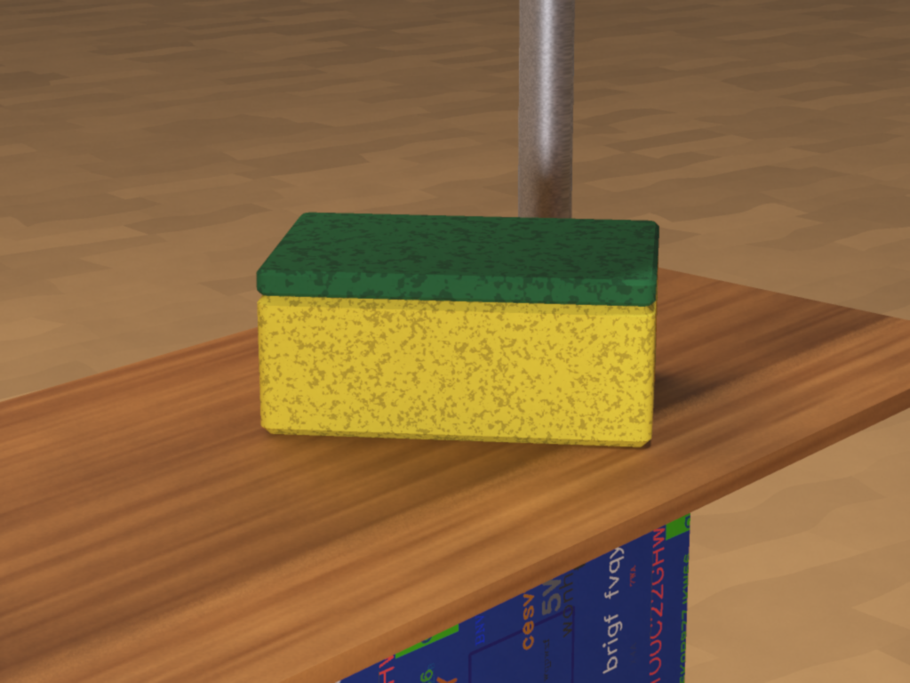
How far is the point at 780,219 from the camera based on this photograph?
5.631 ft

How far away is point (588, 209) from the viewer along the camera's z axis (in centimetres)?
175.2

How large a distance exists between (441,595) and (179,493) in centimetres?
7.7

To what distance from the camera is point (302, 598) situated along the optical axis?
1.246 ft

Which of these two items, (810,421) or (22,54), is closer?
(810,421)

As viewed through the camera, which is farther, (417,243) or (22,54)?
(22,54)

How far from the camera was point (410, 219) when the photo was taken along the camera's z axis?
1.645 feet

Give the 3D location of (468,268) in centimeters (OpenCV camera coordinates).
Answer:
(0.3, -1.6, 45.7)

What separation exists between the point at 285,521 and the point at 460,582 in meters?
0.047

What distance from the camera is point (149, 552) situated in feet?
1.316

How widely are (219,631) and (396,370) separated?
0.106m

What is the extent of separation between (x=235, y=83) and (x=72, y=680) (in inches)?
80.91

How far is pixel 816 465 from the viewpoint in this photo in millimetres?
1150

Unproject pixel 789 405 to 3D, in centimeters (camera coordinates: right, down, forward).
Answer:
(8.0, 1.5, 48.7)

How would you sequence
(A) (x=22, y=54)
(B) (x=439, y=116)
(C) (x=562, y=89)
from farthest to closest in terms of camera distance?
(A) (x=22, y=54), (B) (x=439, y=116), (C) (x=562, y=89)

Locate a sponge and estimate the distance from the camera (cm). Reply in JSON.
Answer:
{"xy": [460, 328], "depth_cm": 45.3}

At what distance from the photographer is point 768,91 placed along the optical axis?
2.306m

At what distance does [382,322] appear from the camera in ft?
1.492
